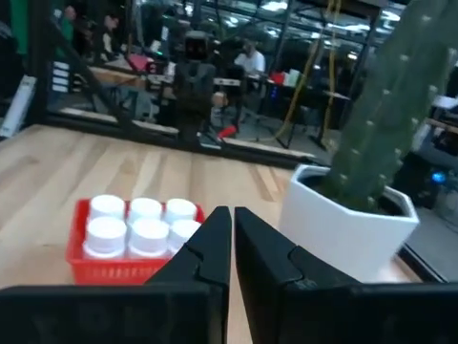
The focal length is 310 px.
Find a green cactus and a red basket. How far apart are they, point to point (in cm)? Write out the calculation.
Green cactus: at (419, 53), depth ≈ 27.1 cm
Red basket: at (116, 271), depth ≈ 29.4 cm
Gap in the image plane ≈ 33.8 cm
Depth gap = 29.4 - 27.1 = 2.3 cm
Distance = √(gap in the image plane² + depth gap²) = √(33.8² + 2.3²) = 33.9 cm
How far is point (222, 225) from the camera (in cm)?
8.8
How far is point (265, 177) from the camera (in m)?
0.718
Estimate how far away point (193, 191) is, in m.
0.578
